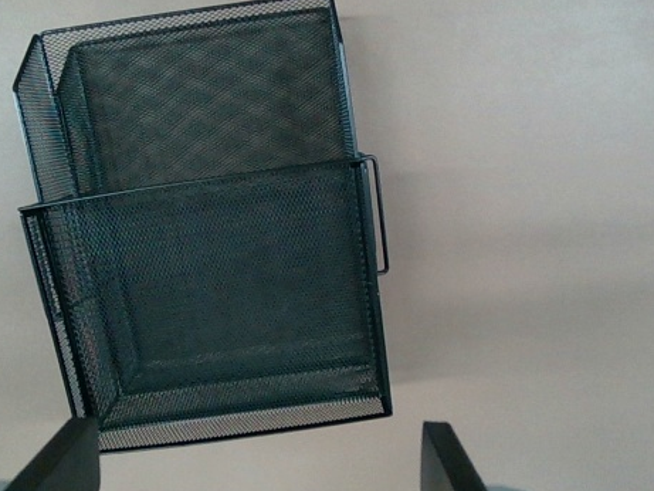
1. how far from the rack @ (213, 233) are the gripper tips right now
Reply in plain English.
The distance separating the rack @ (213, 233) from the fingertips is 39 cm.
